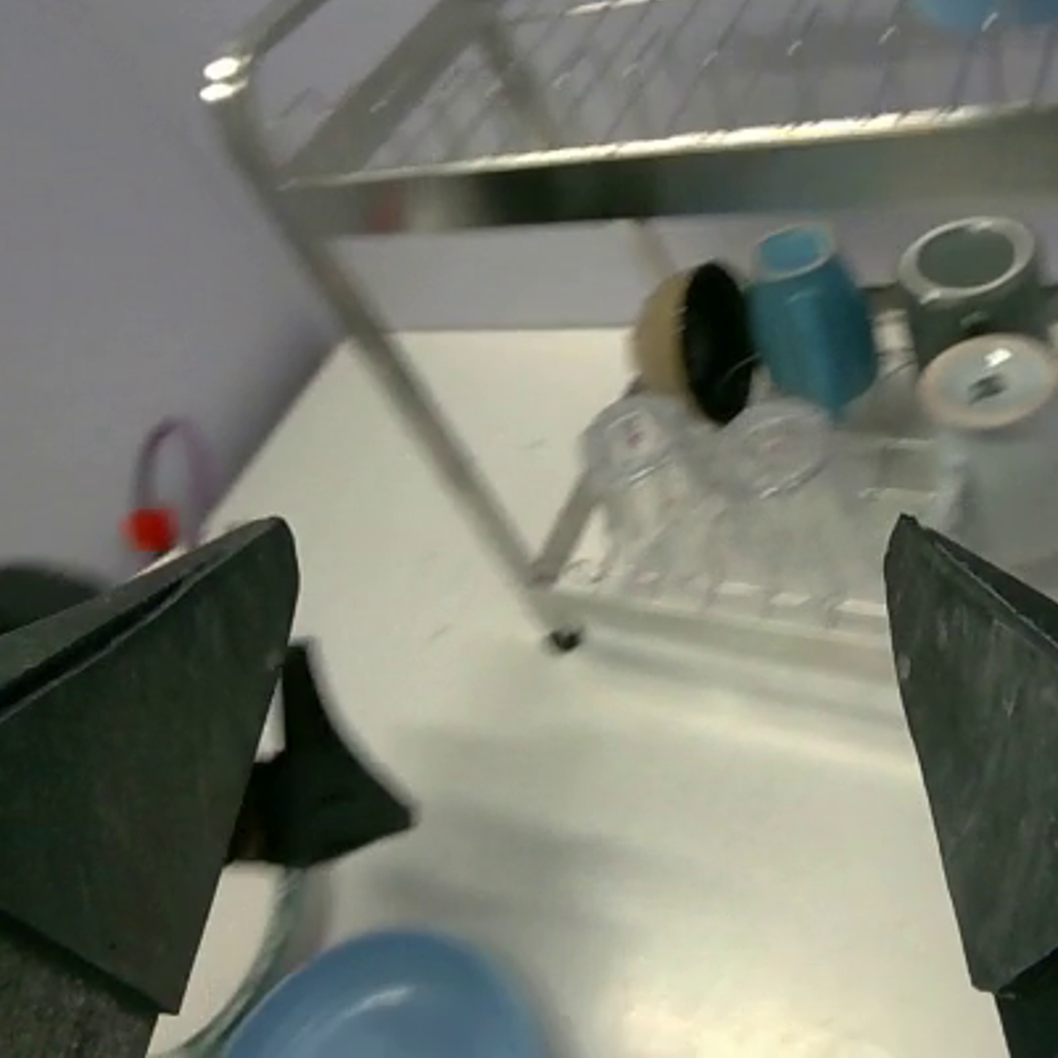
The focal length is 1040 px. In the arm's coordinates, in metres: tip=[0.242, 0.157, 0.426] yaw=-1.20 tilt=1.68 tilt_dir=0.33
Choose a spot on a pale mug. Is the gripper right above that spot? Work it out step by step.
Pale mug: at (998, 410)
Spot straight below the gripper: below the picture
Offset right in the picture: about 0.094 m
Offset up in the picture: about 0.280 m
Picture right, in the arm's axes = (cos(yaw), sin(yaw)) = (cos(-1.20), sin(-1.20)) = (0.362, -0.932)
Picture up, in the arm's axes = (-sin(yaw), cos(yaw)) = (0.932, 0.362)
Move = offset right * picture right + offset up * picture up = 0.094 * (0.362, -0.932) + 0.280 * (0.932, 0.362) = (0.295, 0.014) m
Target = tip + move = (0.242, 0.157) + (0.295, 0.014) = (0.537, 0.171) m
Distance to move = sqrt(0.295^2 + 0.014^2) = 0.295 m
Lined up (within 0.02 m)? 0.295 >= 0.02, so no
